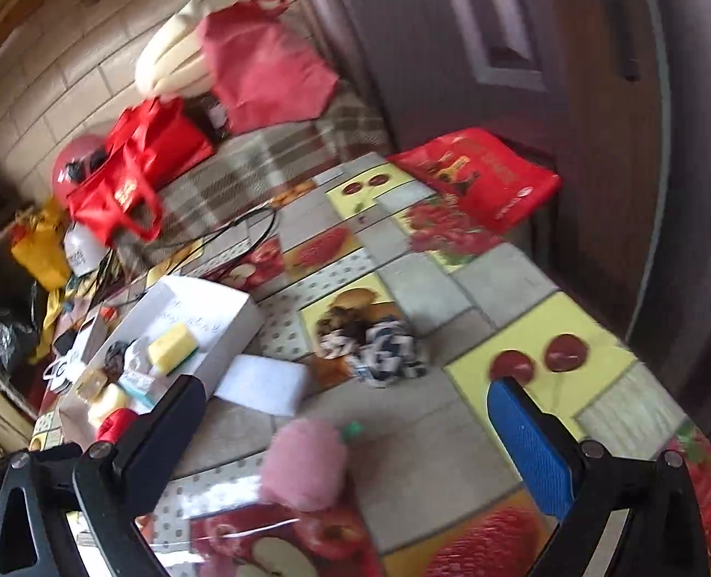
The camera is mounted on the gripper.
If I'm looking through this camera, how far away is the spot at (120, 375)?
Answer:
~378 mm.
Order the spot at (608, 349) and the spot at (526, 71) by distance to the camera: which is closest?
Answer:
The spot at (608, 349).
The spot at (431, 406) or the spot at (487, 70), which one's closer?
Answer:
The spot at (431, 406).
the depth at the spot at (67, 354)?
Answer:
~504 mm.
Estimate the distance between the camera and the spot at (122, 304).
Answer:
~587 mm.
Based on this photo, what's the distance between the spot at (120, 375) and the spot at (526, 71)?
Answer:
~802 mm.
